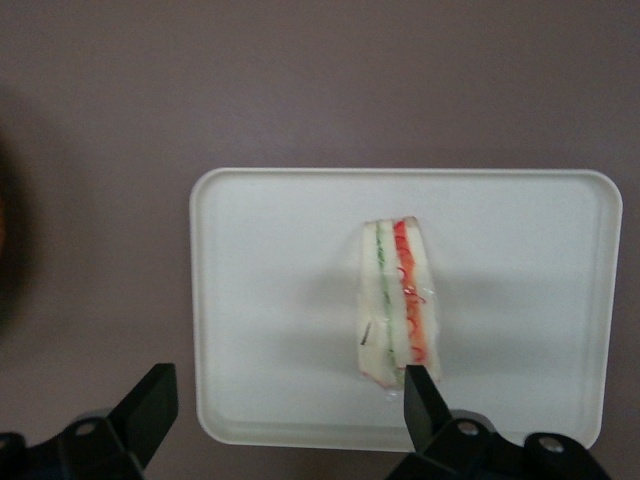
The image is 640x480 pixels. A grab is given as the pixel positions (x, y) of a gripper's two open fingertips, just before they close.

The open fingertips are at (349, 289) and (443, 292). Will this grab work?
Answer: Yes

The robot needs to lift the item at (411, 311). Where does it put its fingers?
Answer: [[343, 322], [447, 325]]

